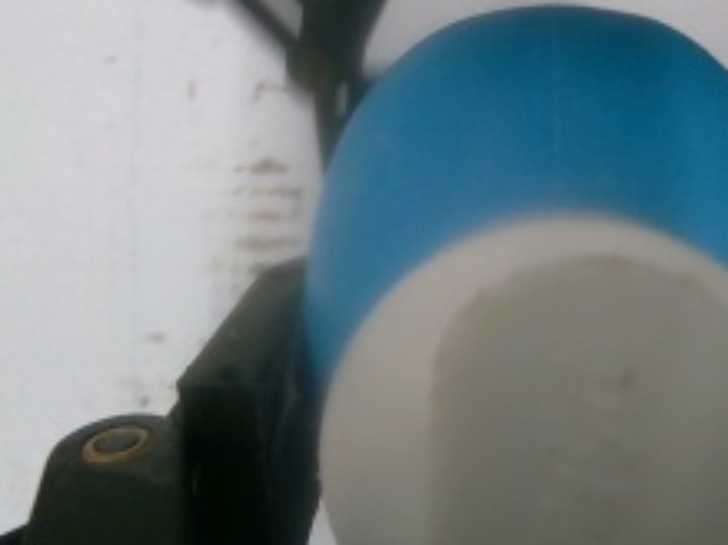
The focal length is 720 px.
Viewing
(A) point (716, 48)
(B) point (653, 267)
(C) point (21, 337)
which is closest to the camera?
(B) point (653, 267)

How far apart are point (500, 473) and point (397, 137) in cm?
3.8

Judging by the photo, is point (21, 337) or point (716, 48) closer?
point (716, 48)

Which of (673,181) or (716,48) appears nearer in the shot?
(673,181)

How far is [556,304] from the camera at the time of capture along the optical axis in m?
0.06

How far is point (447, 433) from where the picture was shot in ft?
0.21

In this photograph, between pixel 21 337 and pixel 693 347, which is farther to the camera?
pixel 21 337

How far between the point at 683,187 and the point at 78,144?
0.32 meters

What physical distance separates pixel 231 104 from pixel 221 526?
0.877 feet

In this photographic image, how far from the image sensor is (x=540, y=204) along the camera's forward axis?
0.209 ft

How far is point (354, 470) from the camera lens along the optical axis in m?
0.07

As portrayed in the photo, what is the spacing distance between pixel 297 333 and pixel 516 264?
0.114ft

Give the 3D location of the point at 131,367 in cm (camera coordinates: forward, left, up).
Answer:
(34.8, 10.6, -4.4)

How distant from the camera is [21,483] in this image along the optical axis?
0.37m

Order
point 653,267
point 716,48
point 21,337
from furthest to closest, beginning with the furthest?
point 21,337 > point 716,48 > point 653,267

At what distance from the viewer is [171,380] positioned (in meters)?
0.34

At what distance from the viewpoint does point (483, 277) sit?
62 mm

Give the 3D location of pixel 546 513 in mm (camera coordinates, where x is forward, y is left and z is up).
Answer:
(64, -17, -22)

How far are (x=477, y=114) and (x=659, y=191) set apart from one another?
2.1cm

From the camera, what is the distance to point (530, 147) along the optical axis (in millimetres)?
69

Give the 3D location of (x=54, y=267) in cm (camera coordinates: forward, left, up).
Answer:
(35.1, 14.0, 0.2)

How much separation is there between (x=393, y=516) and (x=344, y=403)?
0.038 feet

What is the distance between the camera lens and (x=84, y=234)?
34.6cm
